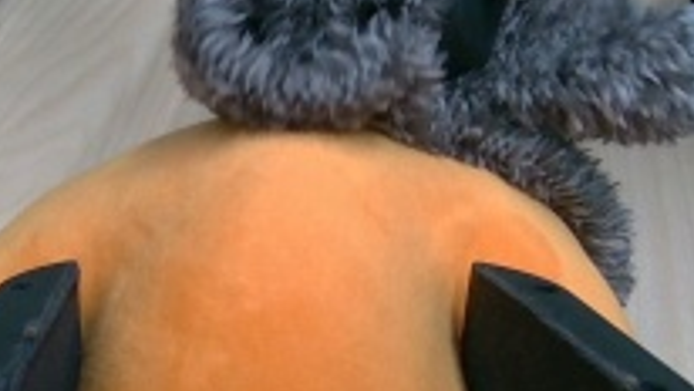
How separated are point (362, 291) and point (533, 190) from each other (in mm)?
51

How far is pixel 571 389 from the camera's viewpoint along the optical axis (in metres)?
0.080

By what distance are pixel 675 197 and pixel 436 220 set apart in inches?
7.63

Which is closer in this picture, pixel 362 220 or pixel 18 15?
pixel 362 220

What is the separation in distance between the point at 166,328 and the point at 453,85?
7.3cm

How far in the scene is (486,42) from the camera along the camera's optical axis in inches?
5.44

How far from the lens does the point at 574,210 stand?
12.7cm

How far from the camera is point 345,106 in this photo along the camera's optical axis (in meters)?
0.121

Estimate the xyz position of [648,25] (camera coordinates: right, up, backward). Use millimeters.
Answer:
(51, 29, -141)

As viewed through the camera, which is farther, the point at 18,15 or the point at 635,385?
the point at 18,15

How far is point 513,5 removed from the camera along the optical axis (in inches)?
5.76

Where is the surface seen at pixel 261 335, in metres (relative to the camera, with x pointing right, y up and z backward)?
(-0.010, -0.015, -0.080)

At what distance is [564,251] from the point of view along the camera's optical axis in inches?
4.25

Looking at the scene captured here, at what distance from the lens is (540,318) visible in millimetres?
86

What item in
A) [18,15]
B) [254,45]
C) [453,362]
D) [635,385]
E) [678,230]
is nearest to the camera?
[635,385]

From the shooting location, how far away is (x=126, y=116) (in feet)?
0.897

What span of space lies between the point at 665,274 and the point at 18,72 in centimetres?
24.6
